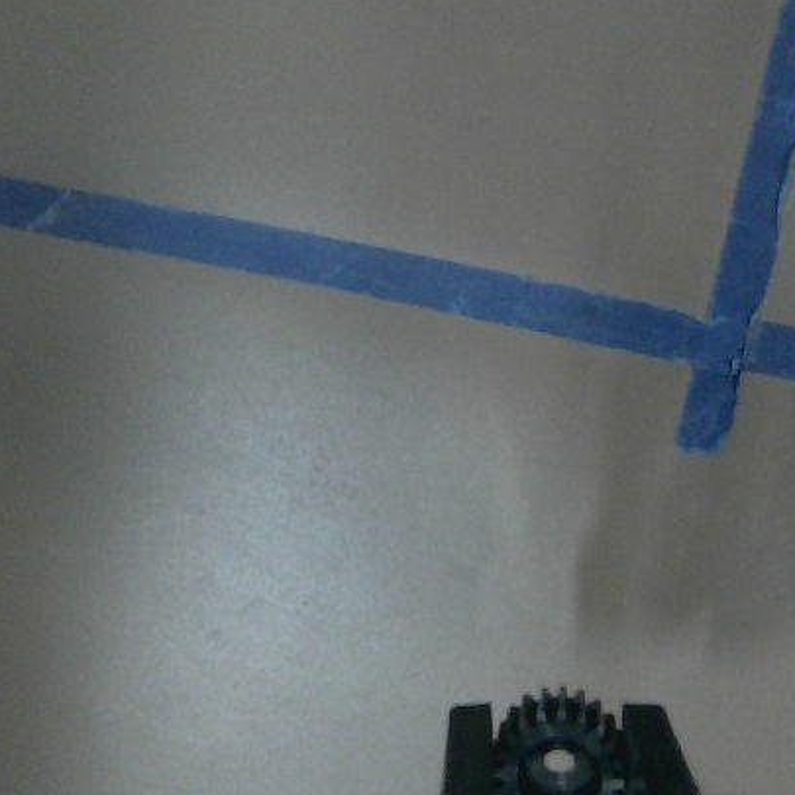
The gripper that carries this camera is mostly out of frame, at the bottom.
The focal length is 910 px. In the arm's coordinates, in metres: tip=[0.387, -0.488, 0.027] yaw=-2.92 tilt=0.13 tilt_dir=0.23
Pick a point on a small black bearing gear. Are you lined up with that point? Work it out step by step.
Small black bearing gear: at (556, 748)
Going straight down, the gripper lands at: (556, 762)
Error right in the picture ≈ 0.000 m
Error up in the picture ≈ 0.006 m
Picture right, in the arm's axes = (cos(yaw), sin(yaw)) = (cos(-2.92), sin(-2.92)) = (-0.976, -0.220)
Picture up, in the arm's axes = (-sin(yaw), cos(yaw)) = (0.220, -0.976)
Move = error right * picture right + error up * picture up = 0.000 * (-0.976, -0.220) + 0.006 * (0.220, -0.976) = (0.001, -0.006) m
New position = tip + move = (0.387, -0.488) + (0.001, -0.006) = (0.388, -0.494) m
Length of the move = sqrt(0.001^2 + (-0.006)^2) = 0.006 m
Lined up (within 0.02 m)? 0.006 < 0.02, so yes
